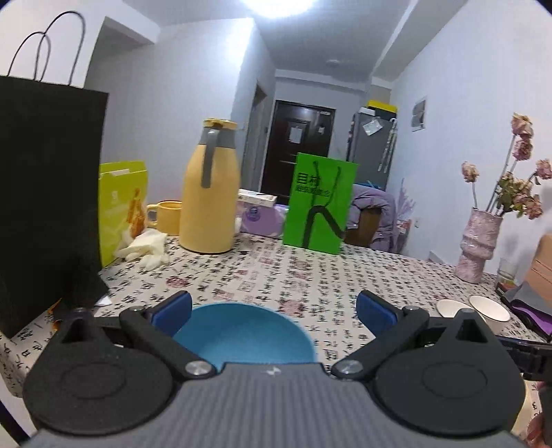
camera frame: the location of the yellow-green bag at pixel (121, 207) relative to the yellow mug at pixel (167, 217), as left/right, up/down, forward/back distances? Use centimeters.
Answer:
left 3.2cm / up 1.4cm / back 18.7cm
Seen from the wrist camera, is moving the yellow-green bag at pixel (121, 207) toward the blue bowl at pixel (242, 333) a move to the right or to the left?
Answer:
right
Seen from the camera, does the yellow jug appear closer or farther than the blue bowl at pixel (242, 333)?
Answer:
farther
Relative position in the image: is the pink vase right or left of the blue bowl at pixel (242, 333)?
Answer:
right
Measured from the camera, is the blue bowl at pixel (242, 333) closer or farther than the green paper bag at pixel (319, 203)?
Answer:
closer
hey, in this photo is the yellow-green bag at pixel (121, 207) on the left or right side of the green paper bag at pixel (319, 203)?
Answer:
left
